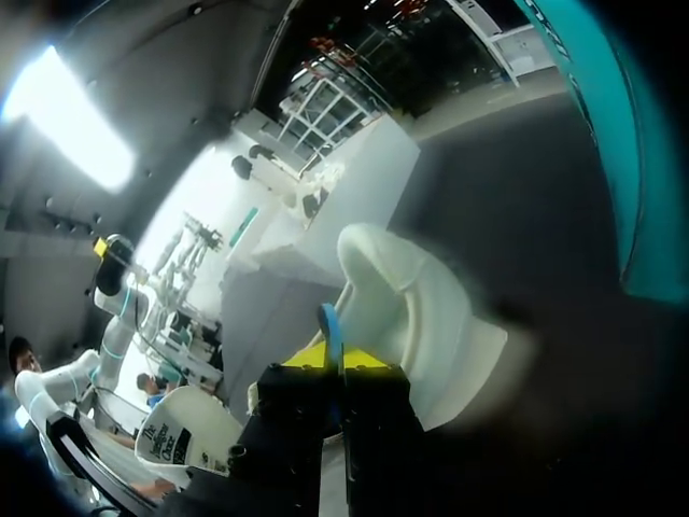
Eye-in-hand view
The z-distance from the camera to the spot at pixel (209, 194) is 3.79 m.
The z-distance from the camera to the spot at pixel (265, 358) is 0.39 m.
The z-distance from the camera to the spot at pixel (289, 231) is 0.64 m.
The z-distance from the camera to the spot at pixel (475, 283) is 0.16 m.
The z-distance from the camera to the spot at pixel (280, 128) is 4.33 m.
The z-distance from the camera to the spot at pixel (204, 327) is 3.16 m.
The depth of the spot at pixel (200, 163) is 3.68 m.
The distance of the spot at pixel (475, 283) from the spot at pixel (265, 358) is about 0.38 m.
